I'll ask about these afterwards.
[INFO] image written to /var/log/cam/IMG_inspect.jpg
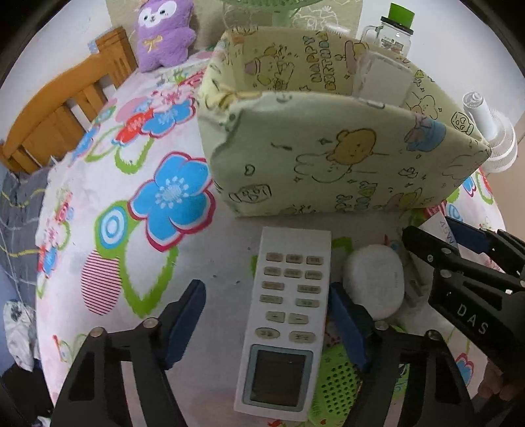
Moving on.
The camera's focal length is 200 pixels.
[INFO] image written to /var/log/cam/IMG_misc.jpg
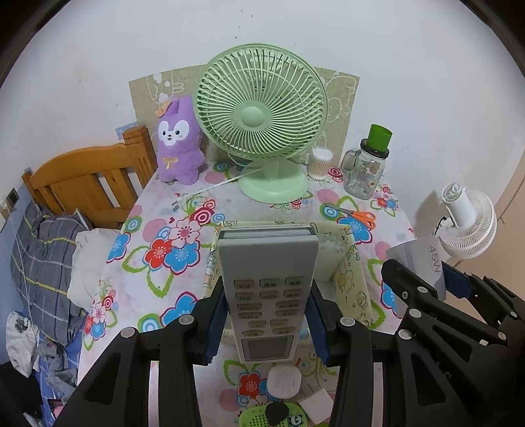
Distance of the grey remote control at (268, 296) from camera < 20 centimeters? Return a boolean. true
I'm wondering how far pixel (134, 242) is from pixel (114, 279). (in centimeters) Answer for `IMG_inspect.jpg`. roughly 3.7 centimeters
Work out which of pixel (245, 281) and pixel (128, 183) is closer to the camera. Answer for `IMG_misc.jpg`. pixel (245, 281)
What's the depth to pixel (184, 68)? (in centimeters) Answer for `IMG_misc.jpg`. roughly 34.2 centimeters
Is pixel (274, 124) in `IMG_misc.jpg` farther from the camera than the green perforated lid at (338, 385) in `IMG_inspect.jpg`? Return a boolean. true
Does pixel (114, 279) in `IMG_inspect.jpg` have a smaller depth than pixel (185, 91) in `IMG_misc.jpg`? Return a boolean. true
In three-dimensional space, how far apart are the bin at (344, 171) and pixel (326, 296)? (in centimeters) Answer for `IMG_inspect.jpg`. roughly 6.8 centimeters
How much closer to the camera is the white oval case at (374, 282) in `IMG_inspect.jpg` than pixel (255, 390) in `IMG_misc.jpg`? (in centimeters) 10.3 centimeters
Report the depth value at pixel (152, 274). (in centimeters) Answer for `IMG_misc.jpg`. roughly 32.6 centimeters
